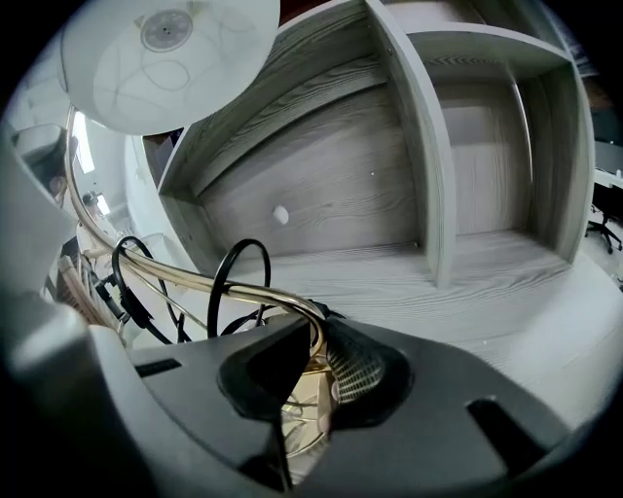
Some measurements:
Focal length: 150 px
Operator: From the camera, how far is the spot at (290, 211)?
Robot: Looking through the camera, the spot at (290, 211) is about 32.9 centimetres away.
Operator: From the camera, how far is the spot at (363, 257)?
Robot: Looking through the camera, the spot at (363, 257) is about 26.4 centimetres away.
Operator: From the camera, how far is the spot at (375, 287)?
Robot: Looking through the camera, the spot at (375, 287) is about 18.9 centimetres away.
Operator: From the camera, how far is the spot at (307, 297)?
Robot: Looking through the camera, the spot at (307, 297) is about 22.0 centimetres away.
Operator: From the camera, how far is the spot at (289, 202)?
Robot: Looking through the camera, the spot at (289, 202) is about 31.9 centimetres away.
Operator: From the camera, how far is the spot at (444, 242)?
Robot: Looking through the camera, the spot at (444, 242) is about 11.9 centimetres away.
